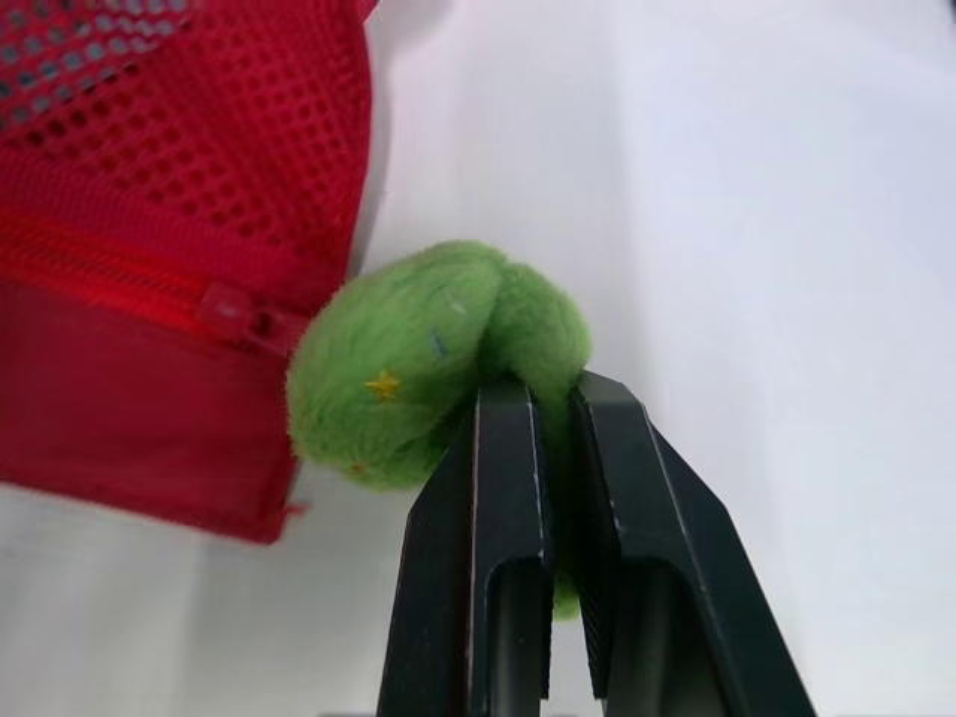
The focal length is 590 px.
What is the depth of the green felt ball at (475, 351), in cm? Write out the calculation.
Real size ≈ 4.7 cm
Endpoints: (289, 409), (583, 318)
Size in pixels = √((583 − 289)² + (409 − 318)²) = 308 px
Depth = focal length × real size / size in pixels = 590 × 4.7 / 308 = 9.0 cm
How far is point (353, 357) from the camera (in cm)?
8.5
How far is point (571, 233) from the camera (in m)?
0.159
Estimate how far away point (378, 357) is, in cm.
8.5
